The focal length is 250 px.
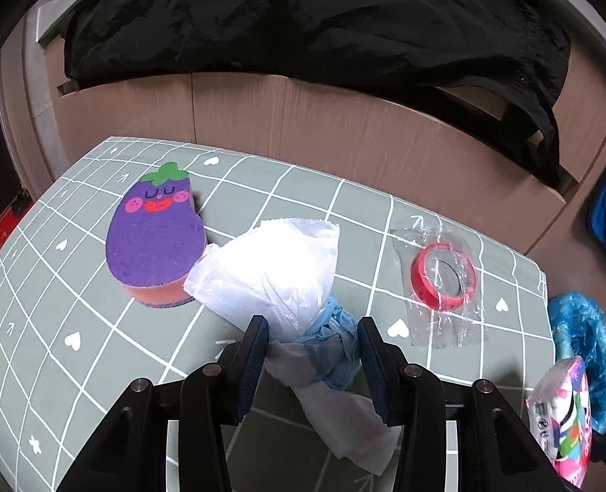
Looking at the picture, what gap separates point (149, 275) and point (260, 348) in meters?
0.072

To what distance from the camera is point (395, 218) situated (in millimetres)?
201

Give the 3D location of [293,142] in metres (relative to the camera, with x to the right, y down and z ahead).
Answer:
(-0.010, -0.105, 0.238)

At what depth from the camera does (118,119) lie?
275 millimetres

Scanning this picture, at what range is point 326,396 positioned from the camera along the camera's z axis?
0.097m

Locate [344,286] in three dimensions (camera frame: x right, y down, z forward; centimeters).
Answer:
(2.7, 2.6, 15.9)

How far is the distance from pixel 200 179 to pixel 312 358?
18.3 centimetres

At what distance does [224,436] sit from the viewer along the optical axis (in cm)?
9.3

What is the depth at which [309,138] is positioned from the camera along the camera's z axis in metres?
0.230

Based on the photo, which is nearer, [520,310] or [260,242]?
[260,242]

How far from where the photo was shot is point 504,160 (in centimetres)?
16.7

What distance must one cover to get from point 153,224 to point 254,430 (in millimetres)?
129

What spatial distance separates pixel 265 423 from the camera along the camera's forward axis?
10.1 cm

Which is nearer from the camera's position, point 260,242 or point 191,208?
point 260,242

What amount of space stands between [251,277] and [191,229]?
56 mm

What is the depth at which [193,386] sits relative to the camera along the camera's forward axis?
0.063m

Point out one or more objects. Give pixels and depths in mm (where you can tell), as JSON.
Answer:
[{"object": "table", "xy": [66, 299]}, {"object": "eggplant sponge", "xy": [154, 242], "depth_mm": 127}]
